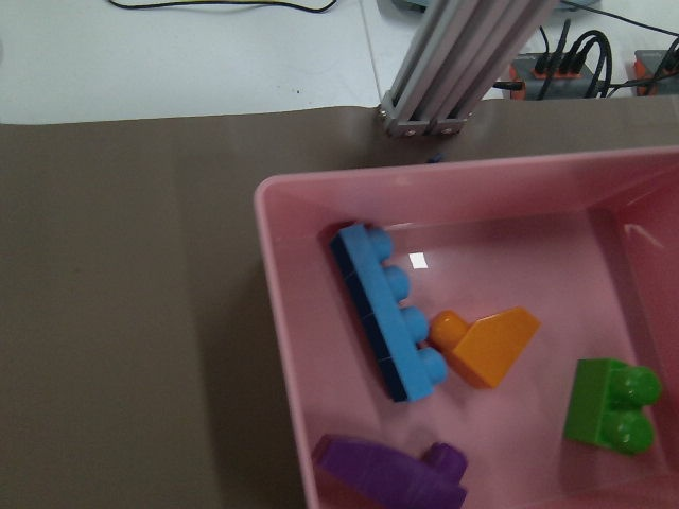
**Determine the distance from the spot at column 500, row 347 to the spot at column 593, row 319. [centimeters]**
~11.0cm

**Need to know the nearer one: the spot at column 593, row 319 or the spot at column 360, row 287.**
The spot at column 360, row 287

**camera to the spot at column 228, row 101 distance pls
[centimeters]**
~51.8cm

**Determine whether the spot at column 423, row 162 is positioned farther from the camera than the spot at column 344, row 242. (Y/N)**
Y

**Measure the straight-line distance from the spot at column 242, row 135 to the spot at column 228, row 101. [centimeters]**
~14.7cm

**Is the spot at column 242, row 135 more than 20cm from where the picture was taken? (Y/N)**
Y

